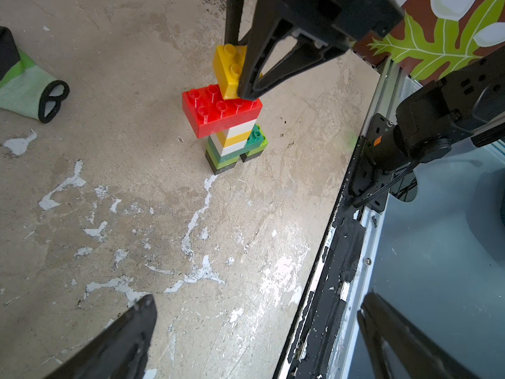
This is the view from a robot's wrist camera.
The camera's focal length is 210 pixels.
Question: If you had to move the yellow head brick seen at (228, 61) by hand to line it up with the gripper, which sideways direction in the image would you move it?
[A] left
[B] right
Answer: [B] right

Question: Is the red lego brick seen at (213, 113) located at a straight-line distance of at most 8 cm from the gripper's fingertips?
[A] No
[B] Yes
Answer: [A] No

Question: In this image, which way should the gripper move vertically to get farther from the yellow head brick seen at (228, 61)? Choose up or down.
[A] down
[B] up
Answer: [A] down

